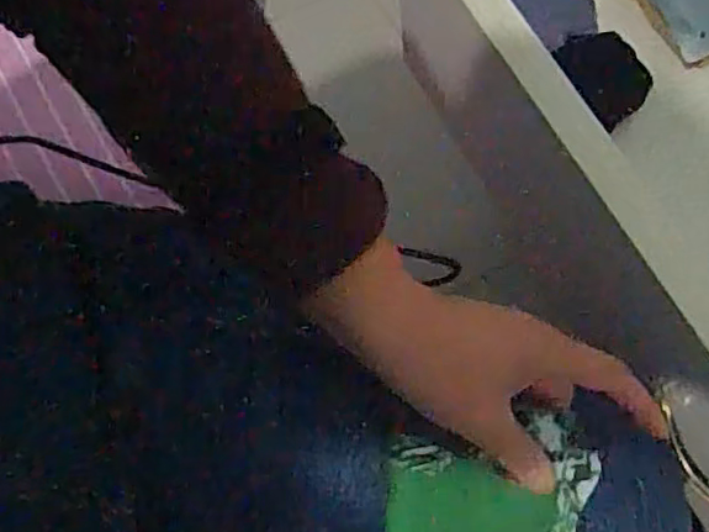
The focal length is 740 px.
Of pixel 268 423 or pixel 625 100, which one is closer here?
pixel 268 423

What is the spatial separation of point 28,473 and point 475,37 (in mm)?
399

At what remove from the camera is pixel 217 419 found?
0.35 meters

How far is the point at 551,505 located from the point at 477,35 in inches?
13.28

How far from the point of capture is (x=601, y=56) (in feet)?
2.02

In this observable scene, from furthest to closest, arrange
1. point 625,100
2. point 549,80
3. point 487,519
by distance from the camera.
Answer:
point 625,100, point 549,80, point 487,519

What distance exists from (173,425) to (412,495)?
0.12 m

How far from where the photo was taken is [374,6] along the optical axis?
4.182 feet

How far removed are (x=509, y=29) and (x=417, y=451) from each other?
1.042ft

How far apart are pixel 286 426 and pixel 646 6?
1.684 feet

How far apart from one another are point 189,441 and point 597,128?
341 millimetres

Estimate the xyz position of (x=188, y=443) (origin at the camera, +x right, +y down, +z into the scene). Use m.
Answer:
(-0.078, 0.084, 0.354)

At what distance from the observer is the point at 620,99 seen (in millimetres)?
617

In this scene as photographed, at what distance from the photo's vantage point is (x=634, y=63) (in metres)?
0.61

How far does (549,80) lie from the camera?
507mm

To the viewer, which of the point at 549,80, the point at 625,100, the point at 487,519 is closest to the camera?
the point at 487,519

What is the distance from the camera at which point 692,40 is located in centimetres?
61.7

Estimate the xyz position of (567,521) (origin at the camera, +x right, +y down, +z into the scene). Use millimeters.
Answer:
(101, 120, 342)

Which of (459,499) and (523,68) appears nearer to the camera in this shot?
(459,499)

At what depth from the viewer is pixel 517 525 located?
0.34 meters

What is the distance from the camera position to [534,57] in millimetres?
509

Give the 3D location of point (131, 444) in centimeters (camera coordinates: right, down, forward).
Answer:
(-10.3, 8.3, 35.2)
